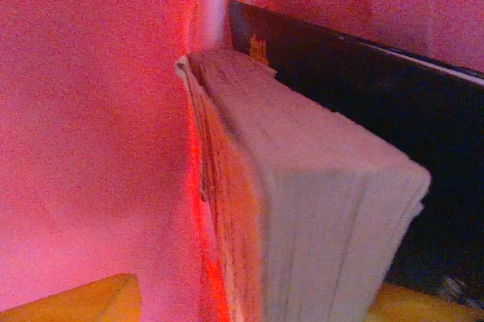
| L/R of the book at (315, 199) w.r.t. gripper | Right |
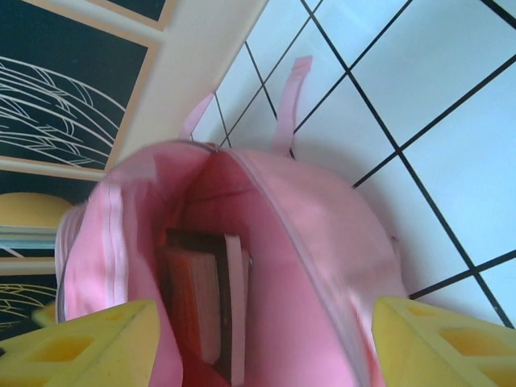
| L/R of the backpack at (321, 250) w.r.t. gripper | Right |
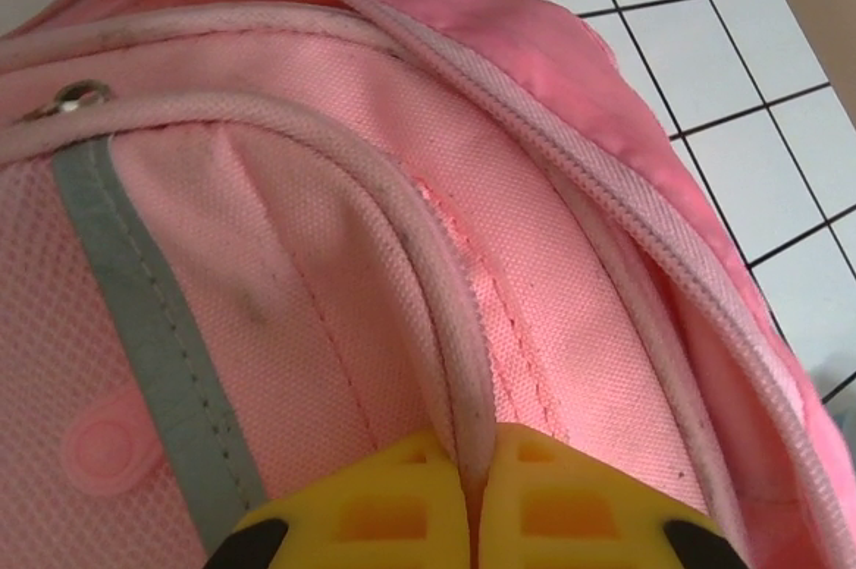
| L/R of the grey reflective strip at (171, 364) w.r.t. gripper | Left |
